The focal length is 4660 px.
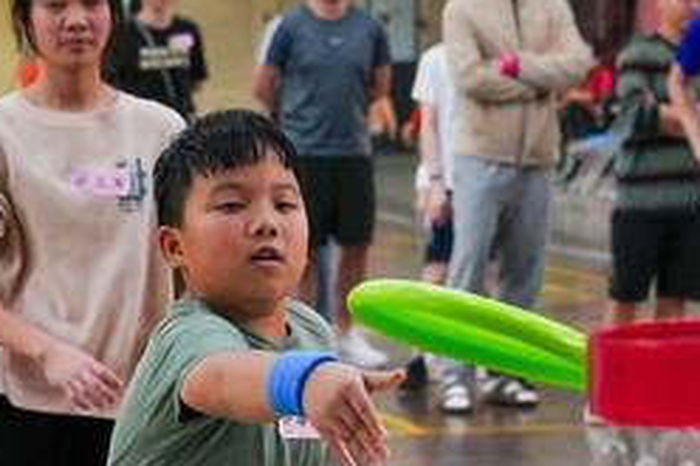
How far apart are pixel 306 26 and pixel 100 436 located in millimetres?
13653

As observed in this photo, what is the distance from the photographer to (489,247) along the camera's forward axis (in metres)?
20.8

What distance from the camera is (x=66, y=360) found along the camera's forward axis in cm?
816

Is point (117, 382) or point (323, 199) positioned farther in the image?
point (323, 199)

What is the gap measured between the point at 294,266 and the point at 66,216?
2514 mm

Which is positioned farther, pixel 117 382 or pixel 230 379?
pixel 117 382

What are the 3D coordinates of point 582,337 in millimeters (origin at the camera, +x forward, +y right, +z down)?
(4852, 242, 109)

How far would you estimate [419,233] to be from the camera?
37.0 m

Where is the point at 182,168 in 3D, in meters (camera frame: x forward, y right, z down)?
(6.43, -0.23, -0.09)

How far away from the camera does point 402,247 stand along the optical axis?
114 ft

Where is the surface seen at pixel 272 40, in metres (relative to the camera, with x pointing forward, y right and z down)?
(22.60, -0.38, -0.93)

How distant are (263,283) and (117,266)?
252 cm

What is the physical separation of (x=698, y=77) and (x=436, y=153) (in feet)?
12.4

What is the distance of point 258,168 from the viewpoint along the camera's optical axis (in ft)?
20.9

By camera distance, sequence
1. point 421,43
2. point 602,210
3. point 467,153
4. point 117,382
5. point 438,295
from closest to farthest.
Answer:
point 438,295 < point 117,382 < point 467,153 < point 602,210 < point 421,43

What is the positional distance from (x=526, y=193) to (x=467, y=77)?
0.68m

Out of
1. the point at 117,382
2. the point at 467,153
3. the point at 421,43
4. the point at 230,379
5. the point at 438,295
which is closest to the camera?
the point at 438,295

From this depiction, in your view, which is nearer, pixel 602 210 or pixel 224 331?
pixel 224 331

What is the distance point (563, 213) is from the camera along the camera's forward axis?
37331mm

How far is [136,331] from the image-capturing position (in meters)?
8.88

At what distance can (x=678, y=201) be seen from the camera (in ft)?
63.7

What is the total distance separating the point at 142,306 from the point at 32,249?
0.24 metres

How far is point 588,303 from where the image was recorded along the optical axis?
2859cm
